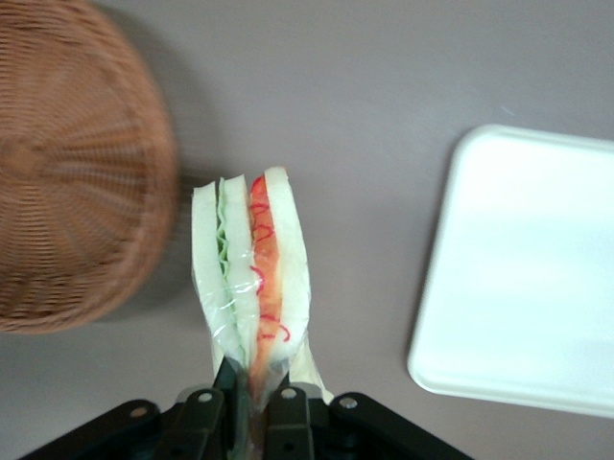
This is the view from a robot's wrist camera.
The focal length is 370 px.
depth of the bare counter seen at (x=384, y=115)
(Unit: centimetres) 33.1 cm from the camera.
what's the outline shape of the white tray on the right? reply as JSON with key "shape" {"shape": "rounded rectangle"}
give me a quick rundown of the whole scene A black gripper is holding a sandwich in clear wrap over a plain grey surface. There's a round brown wicker basket on the left and a white tray on the right, both cut off by the frame.
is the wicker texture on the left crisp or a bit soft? a bit soft
